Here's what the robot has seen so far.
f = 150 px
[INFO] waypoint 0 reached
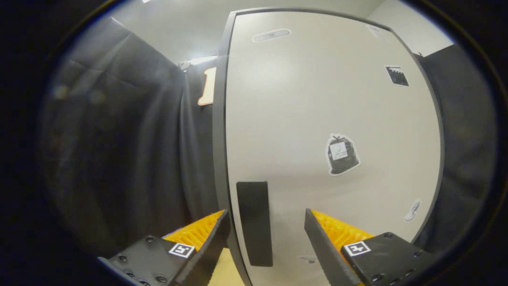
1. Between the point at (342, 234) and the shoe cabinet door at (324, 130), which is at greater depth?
the shoe cabinet door at (324, 130)
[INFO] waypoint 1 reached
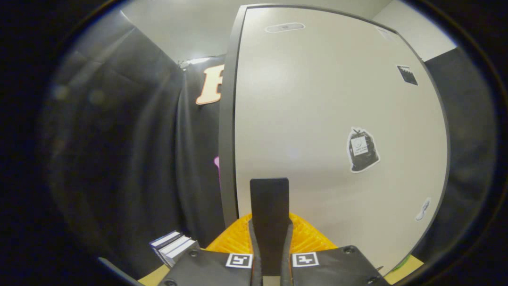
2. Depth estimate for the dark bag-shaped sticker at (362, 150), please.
0.13 m
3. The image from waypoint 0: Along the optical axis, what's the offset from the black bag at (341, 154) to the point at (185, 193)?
0.65 m
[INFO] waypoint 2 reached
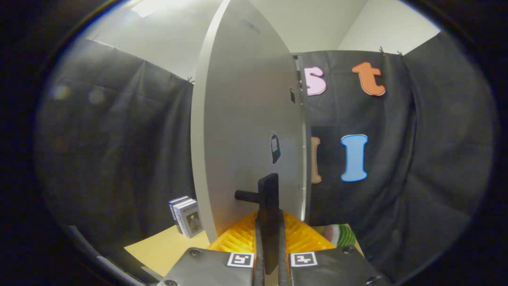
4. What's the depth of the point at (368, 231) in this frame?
0.67 m
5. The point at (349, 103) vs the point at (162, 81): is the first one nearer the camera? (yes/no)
yes
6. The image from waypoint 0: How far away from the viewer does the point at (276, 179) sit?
0.16 m
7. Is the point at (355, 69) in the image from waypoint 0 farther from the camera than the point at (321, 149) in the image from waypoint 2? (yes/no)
no
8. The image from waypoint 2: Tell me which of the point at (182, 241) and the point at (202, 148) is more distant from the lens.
the point at (182, 241)
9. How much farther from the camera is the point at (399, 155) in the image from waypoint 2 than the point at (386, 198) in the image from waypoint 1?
0.48 m
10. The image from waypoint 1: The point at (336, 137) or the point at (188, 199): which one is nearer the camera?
the point at (336, 137)
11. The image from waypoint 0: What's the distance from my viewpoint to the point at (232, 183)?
0.17 m
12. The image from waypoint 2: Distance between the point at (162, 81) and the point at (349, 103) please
1.29 m
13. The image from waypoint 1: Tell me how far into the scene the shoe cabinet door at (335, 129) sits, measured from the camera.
0.14 m
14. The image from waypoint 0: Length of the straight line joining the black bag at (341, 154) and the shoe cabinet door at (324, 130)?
0.04 m
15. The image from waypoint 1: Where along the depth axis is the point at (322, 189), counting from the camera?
0.14 m
